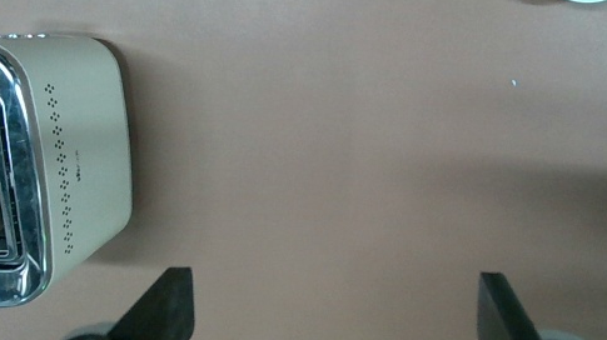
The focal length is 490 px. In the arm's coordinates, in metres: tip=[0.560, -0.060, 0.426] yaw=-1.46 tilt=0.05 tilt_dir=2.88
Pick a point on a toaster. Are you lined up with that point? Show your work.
Toaster: at (46, 178)
Where the gripper would land: (365, 119)
Offset right in the picture ≈ -0.286 m
Offset up in the picture ≈ -0.026 m
Picture right, in the arm's axes = (cos(yaw), sin(yaw)) = (cos(-1.46), sin(-1.46)) = (0.111, -0.994)
Picture up, in the arm's axes = (-sin(yaw), cos(yaw)) = (0.994, 0.111)
Move = offset right * picture right + offset up * picture up = -0.286 * (0.111, -0.994) + (-0.026) * (0.994, 0.111) = (-0.058, 0.281) m
Goal = tip + move = (0.560, -0.060) + (-0.058, 0.281) = (0.502, 0.221) m
Length of the move = sqrt((-0.058)^2 + 0.281^2) = 0.287 m
Lined up (within 0.02 m)? 0.287 >= 0.02, so no
